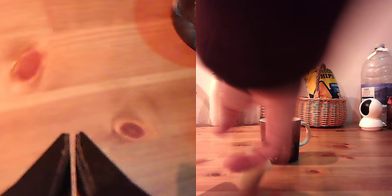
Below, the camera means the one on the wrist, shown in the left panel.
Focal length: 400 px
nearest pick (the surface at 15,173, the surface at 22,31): The surface at 15,173.
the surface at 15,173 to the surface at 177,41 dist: 161 millimetres.
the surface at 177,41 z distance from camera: 320 millimetres.
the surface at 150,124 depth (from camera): 288 millimetres.
